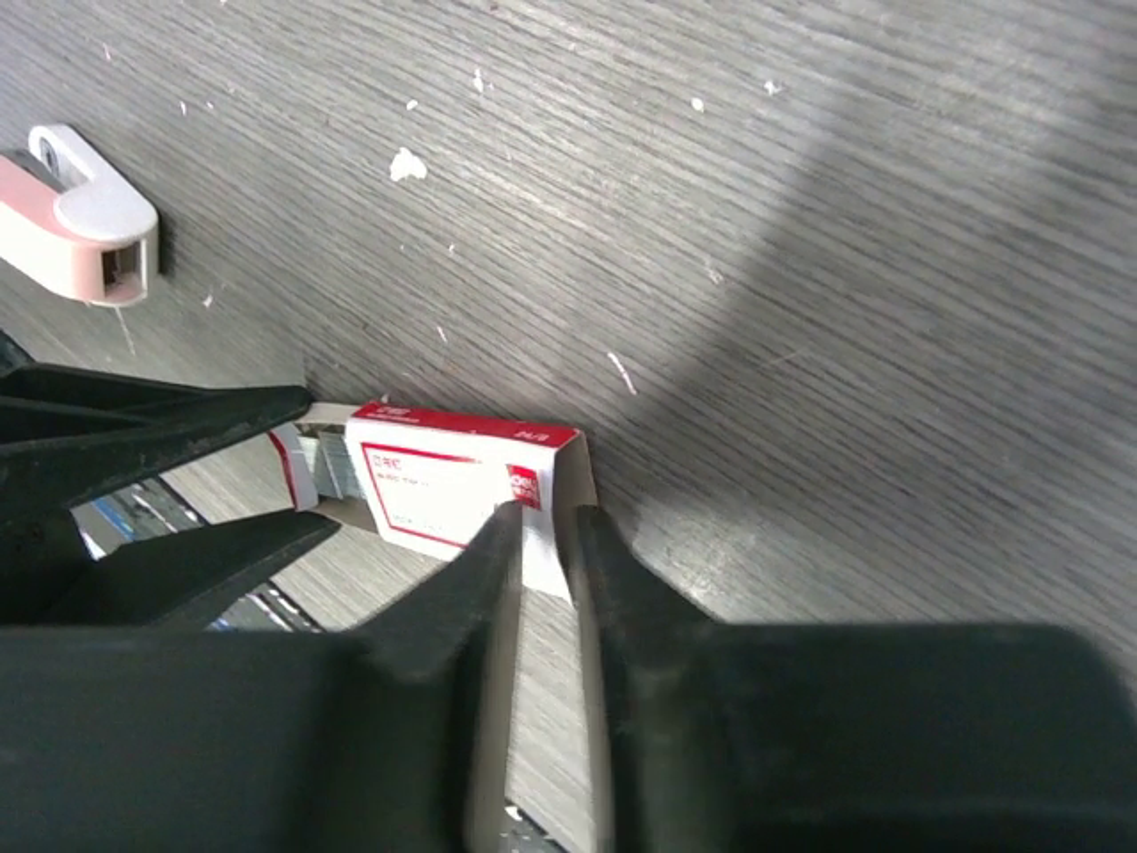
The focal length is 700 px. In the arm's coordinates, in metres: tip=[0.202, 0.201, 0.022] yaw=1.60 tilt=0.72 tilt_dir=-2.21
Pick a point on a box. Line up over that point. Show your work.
Box: at (413, 475)
Going straight down, the gripper lands at: (548, 518)
Gap right in the image: about -0.040 m
Gap up in the image: about -0.001 m
Image right, in the arm's axes = (cos(yaw), sin(yaw)) = (cos(1.60), sin(1.60)) = (-0.029, 1.000)
Image up, in the arm's axes = (-sin(yaw), cos(yaw)) = (-1.000, -0.029)
Move = gap right * image right + gap up * image up = -0.040 * (-0.029, 1.000) + (-0.001) * (-1.000, -0.029) = (0.002, -0.040) m
New position = tip + move = (0.202, 0.201) + (0.002, -0.040) = (0.204, 0.161) m
Length of the move = sqrt(0.002^2 + (-0.040)^2) = 0.040 m
Lined up before the move (within 0.02 m)? 0.040 >= 0.02, so no
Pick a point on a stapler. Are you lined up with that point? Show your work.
Stapler: at (77, 226)
Going straight down, the gripper lands at: (548, 518)
Gap right in the image: about -0.156 m
Gap up in the image: about 0.050 m
Image right, in the arm's axes = (cos(yaw), sin(yaw)) = (cos(1.60), sin(1.60)) = (-0.029, 1.000)
Image up, in the arm's axes = (-sin(yaw), cos(yaw)) = (-1.000, -0.029)
Move = gap right * image right + gap up * image up = -0.156 * (-0.029, 1.000) + 0.050 * (-1.000, -0.029) = (-0.045, -0.157) m
New position = tip + move = (0.202, 0.201) + (-0.045, -0.157) = (0.157, 0.044) m
Length of the move = sqrt((-0.045)^2 + (-0.157)^2) = 0.163 m
Lined up (within 0.02 m)? 0.163 >= 0.02, so no
